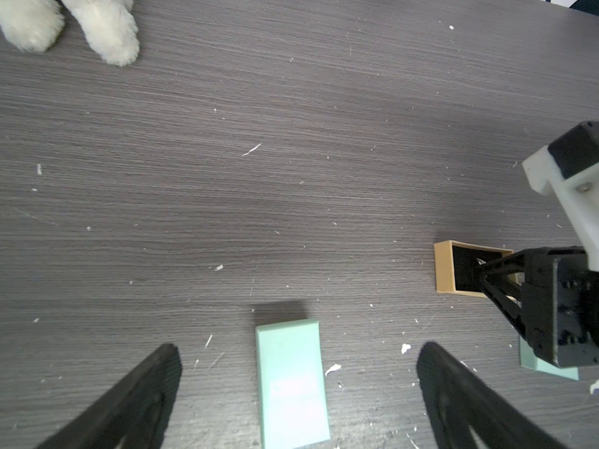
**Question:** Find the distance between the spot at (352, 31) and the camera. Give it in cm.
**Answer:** Somewhere near 33.2 cm.

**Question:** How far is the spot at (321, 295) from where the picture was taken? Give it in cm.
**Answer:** It's 24.4 cm away.

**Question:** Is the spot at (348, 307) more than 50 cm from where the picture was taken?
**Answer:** no

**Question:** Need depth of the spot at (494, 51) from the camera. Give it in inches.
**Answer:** That's 15.2 in.

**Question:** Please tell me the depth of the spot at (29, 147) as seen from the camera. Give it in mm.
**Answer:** Approximately 217 mm.

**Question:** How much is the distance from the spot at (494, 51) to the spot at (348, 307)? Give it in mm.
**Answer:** I'd say 434 mm.

